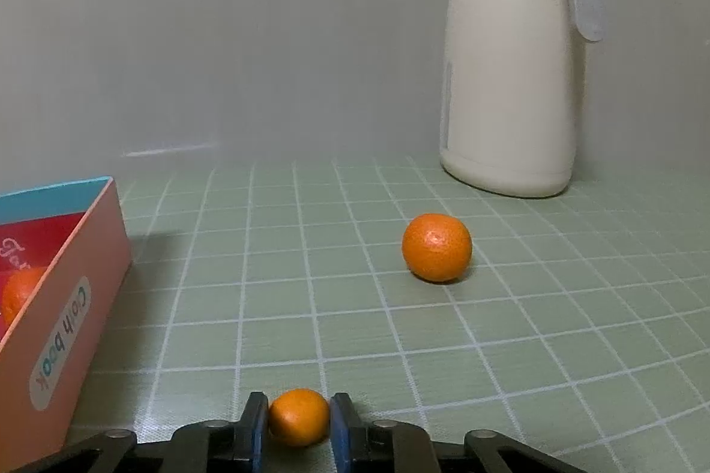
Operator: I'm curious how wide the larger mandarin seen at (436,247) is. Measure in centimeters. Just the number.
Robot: 3.9
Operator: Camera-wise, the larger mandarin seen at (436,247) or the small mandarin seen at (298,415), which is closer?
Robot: small mandarin
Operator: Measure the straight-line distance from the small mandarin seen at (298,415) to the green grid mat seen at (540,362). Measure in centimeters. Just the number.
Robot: 11.9
